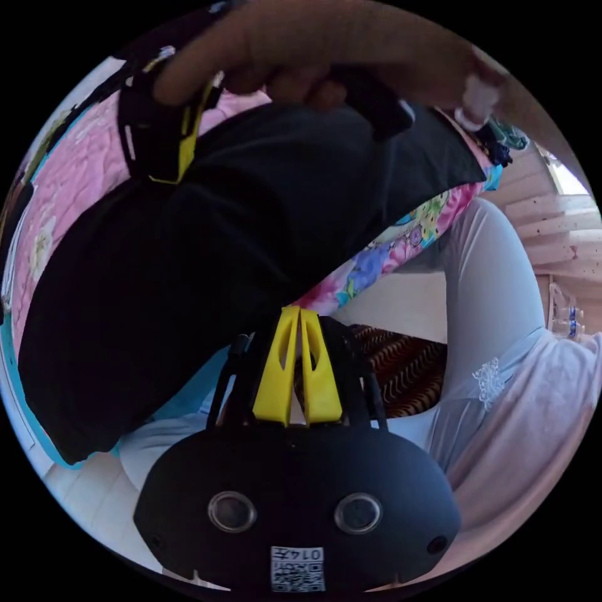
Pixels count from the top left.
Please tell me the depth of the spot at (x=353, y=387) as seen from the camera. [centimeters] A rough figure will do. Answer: From the lens, the spot at (x=353, y=387) is about 7 cm away.
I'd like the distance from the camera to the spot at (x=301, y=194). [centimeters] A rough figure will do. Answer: The picture puts the spot at (x=301, y=194) at a depth of 13 cm.
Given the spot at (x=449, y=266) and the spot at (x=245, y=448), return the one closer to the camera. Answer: Between the spot at (x=245, y=448) and the spot at (x=449, y=266), the nearer to the camera turns out to be the spot at (x=245, y=448).
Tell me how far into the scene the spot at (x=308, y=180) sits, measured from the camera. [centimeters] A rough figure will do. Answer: The camera depth at the spot at (x=308, y=180) is 13 cm.
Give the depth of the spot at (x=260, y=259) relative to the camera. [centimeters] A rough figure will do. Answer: The spot at (x=260, y=259) is at a depth of 13 cm.
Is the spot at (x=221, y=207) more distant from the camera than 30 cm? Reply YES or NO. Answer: NO
